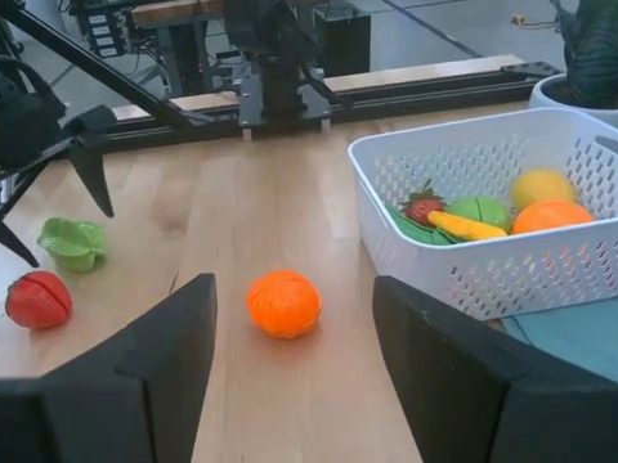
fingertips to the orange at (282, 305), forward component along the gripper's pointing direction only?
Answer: 156 mm
